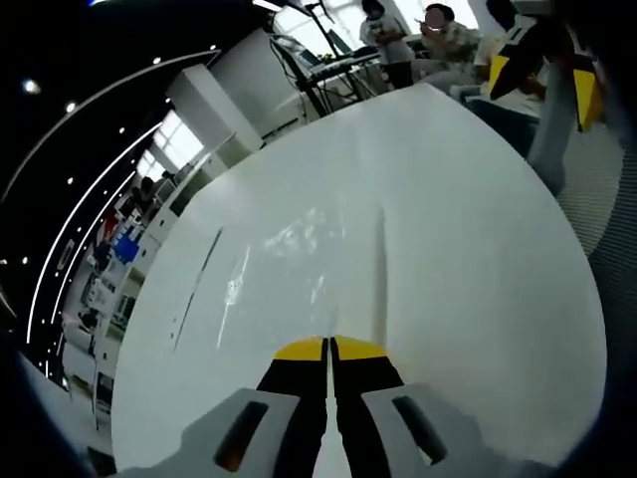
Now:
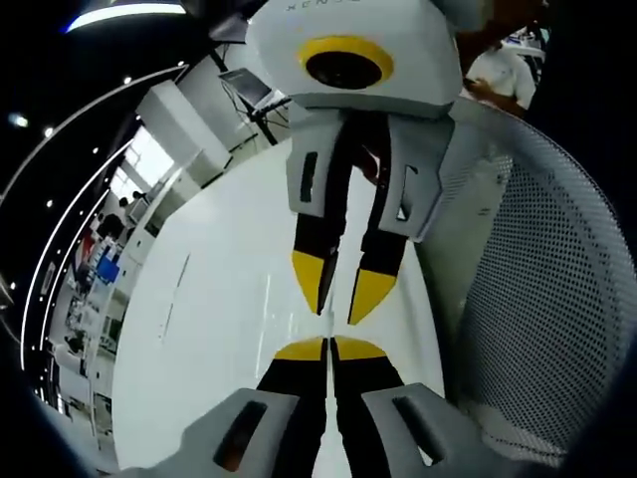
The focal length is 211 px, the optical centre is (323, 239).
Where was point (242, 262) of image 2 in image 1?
[313, 238]
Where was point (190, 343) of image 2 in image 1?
[217, 355]
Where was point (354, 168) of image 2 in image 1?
[460, 133]
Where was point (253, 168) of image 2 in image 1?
[308, 135]
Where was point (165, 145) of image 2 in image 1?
[195, 129]
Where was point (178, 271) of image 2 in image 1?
[205, 250]
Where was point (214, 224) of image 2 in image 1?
[259, 193]
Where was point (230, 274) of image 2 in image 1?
[291, 255]
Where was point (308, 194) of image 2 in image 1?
moved
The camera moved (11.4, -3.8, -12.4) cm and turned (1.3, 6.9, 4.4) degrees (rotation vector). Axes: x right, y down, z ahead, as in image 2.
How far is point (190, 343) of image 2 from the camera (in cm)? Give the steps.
In image 1: (217, 355)
Lens distortion: too large to triangulate
Estimated depth ≈ 32.5 cm
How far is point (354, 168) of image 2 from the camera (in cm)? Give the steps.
In image 1: (460, 133)
Lens distortion: too large to triangulate
Estimated depth ≈ 41.1 cm
